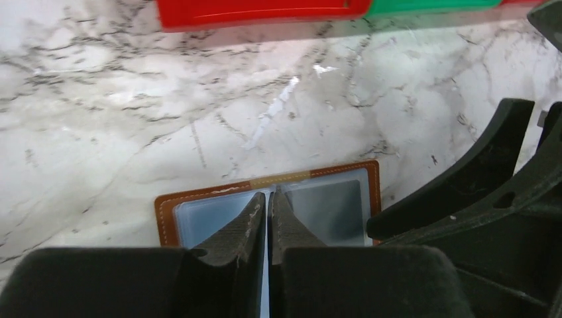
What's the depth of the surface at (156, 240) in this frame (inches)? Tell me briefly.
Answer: The distance from the camera to the surface at (156, 240) is 6.7 in.
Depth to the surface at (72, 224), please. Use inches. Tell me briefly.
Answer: The estimated depth of the surface at (72, 224) from the camera is 6.1 in.
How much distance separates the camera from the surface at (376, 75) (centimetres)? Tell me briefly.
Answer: The surface at (376, 75) appears at a camera distance of 21.7 cm.
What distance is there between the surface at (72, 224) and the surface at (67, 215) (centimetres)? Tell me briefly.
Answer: The estimated distance from the surface at (67, 215) to the surface at (72, 224) is 0.6 cm.
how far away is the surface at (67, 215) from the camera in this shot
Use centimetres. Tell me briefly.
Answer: The depth of the surface at (67, 215) is 15.3 cm.
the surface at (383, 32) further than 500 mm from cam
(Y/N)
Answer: N
